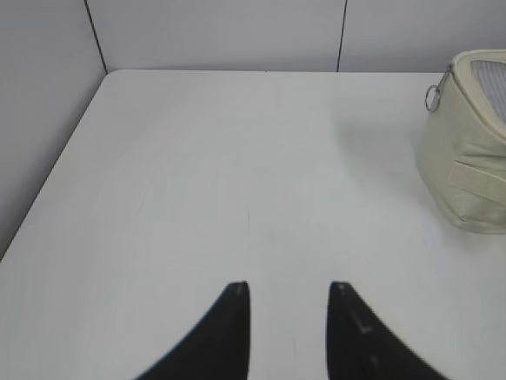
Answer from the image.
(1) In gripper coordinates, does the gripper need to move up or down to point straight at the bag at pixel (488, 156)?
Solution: down
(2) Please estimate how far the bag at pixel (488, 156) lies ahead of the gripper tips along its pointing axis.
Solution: about 28.5 cm
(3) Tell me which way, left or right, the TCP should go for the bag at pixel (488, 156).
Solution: right
